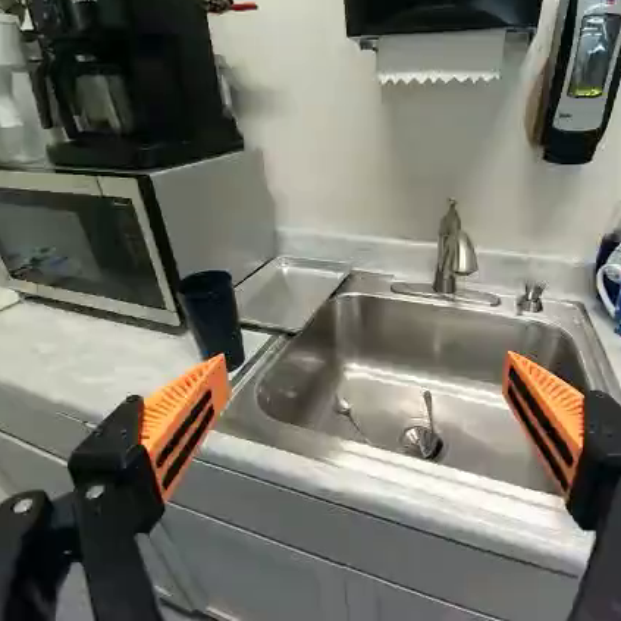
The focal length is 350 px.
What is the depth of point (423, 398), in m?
0.798
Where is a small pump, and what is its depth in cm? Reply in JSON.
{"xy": [599, 5], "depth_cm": 54.3}
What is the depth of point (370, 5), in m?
0.526
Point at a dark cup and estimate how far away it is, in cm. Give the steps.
Location: (207, 294)
Edges: (189, 327), (236, 316)
Span in the image = sqrt((236 - 189)^2 + (327 - 316)^2) = 48 px
Real span: about 7.4 cm
Distance from the camera = focal length * real span / span in the image = 350 * 7.4 / 48 = 54.0 cm
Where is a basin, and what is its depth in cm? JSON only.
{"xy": [376, 348], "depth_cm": 90.6}
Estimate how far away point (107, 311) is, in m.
0.803
